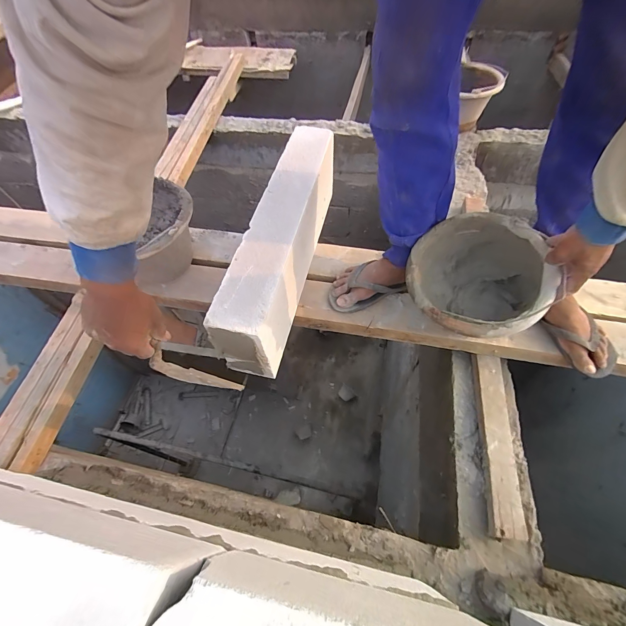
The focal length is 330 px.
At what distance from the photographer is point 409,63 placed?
0.437 m

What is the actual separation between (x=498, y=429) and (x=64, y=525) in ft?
2.436

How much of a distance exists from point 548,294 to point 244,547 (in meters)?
0.597

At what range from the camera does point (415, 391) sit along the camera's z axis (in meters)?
1.180

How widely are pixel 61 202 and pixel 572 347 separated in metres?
0.864

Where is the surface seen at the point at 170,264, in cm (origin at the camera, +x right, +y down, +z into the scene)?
(-36.8, -12.5, 84.7)

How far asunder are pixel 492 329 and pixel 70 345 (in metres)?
0.940

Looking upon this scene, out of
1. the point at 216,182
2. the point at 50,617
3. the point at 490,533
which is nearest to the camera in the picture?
the point at 50,617

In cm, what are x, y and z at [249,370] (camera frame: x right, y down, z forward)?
(-13.2, 11.9, 68.3)

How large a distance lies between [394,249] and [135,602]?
27.49 inches

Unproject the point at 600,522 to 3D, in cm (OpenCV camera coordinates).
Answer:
(136.1, 98.9, 155.4)

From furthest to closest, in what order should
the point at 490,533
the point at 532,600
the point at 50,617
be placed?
the point at 490,533 > the point at 532,600 > the point at 50,617

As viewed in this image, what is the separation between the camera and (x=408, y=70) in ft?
1.455

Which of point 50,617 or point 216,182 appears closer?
point 50,617

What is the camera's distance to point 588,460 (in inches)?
69.05

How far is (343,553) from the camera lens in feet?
1.961

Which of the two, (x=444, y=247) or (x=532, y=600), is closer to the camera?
(x=532, y=600)

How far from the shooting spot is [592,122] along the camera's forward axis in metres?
0.468

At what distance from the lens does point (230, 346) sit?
58.9 centimetres

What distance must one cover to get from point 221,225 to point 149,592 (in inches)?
63.87

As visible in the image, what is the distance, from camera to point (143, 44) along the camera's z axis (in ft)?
0.777

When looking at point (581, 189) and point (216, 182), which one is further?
point (216, 182)

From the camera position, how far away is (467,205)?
1023 mm
